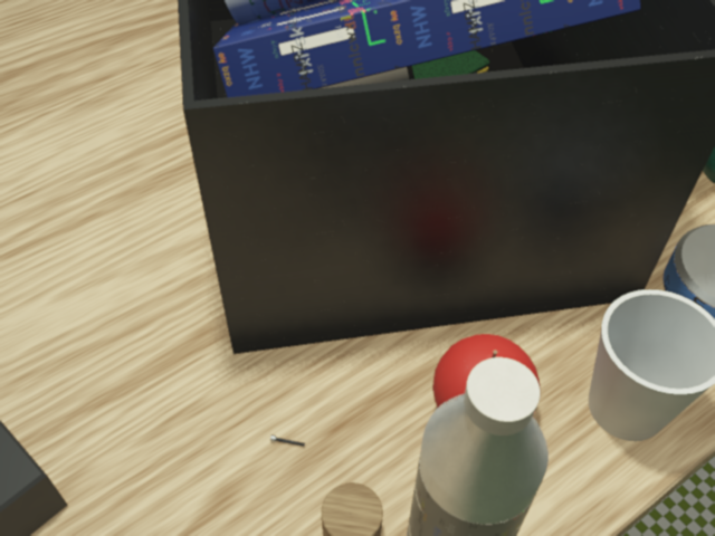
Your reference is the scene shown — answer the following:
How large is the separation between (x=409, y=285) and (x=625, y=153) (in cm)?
15.8

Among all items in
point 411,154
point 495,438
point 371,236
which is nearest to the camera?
point 495,438

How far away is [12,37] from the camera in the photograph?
78.0 cm

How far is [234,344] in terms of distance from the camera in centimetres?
54.6

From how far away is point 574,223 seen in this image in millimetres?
505

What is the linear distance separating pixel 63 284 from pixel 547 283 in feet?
1.160

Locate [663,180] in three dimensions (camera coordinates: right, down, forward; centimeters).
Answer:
(18.7, -5.4, 48.5)

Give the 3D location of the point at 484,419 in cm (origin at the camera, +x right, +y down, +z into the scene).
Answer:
(5.2, 6.2, 32.7)

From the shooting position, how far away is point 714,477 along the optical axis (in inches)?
51.99

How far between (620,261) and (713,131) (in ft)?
0.386

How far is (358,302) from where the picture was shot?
20.92 inches

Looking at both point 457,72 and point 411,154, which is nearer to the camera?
point 411,154

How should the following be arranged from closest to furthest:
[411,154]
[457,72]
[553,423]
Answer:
[411,154], [553,423], [457,72]

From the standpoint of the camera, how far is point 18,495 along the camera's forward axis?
0.442 m

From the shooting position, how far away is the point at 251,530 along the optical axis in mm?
478

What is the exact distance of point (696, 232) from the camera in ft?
1.917

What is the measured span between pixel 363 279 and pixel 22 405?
0.794 ft

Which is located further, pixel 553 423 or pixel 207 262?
pixel 207 262

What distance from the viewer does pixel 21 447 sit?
1.511ft

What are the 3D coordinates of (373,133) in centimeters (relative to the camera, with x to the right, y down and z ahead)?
(0.8, -7.0, 41.6)

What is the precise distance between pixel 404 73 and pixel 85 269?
29.7 cm

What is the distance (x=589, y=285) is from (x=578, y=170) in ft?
0.408

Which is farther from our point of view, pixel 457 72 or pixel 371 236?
pixel 457 72
